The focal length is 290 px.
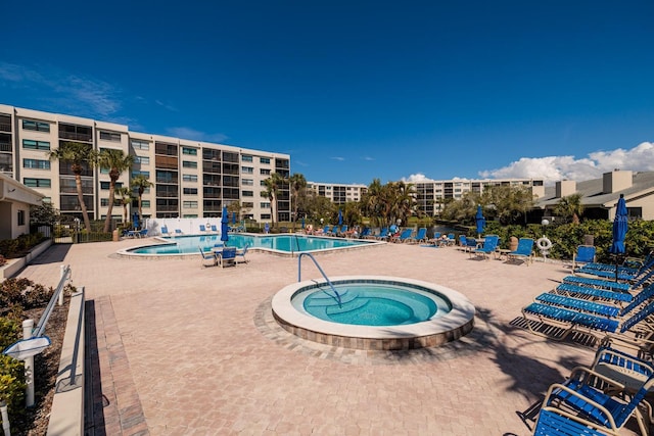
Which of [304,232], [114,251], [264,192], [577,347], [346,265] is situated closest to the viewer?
[577,347]

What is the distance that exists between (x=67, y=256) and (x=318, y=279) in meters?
15.6

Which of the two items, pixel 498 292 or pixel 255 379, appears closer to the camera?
pixel 255 379

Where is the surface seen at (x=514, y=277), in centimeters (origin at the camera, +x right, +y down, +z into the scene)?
(648, 205, 1012)

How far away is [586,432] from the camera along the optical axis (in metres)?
2.46

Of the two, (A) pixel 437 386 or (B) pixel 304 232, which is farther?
(B) pixel 304 232

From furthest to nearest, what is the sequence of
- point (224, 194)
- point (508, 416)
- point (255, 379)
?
point (224, 194) → point (255, 379) → point (508, 416)

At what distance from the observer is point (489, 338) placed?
5.38 meters

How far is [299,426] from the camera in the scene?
10.4 feet

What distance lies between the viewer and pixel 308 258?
48.0ft

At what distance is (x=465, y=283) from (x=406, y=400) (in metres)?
6.76

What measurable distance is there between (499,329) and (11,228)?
24028 mm

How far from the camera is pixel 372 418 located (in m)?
3.29

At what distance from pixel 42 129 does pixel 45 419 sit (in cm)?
4801

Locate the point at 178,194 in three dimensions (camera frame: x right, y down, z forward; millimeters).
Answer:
(-24419, -3860, 48125)

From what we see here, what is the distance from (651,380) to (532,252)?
1342 centimetres

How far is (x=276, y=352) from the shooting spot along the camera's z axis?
482cm

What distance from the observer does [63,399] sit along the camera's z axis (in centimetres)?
305

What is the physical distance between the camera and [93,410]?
3486mm

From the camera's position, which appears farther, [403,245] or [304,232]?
[304,232]

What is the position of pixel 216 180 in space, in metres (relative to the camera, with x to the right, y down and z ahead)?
(-19.82, -6.76, 52.38)

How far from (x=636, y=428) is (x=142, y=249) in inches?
903

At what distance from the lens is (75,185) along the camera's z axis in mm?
37438
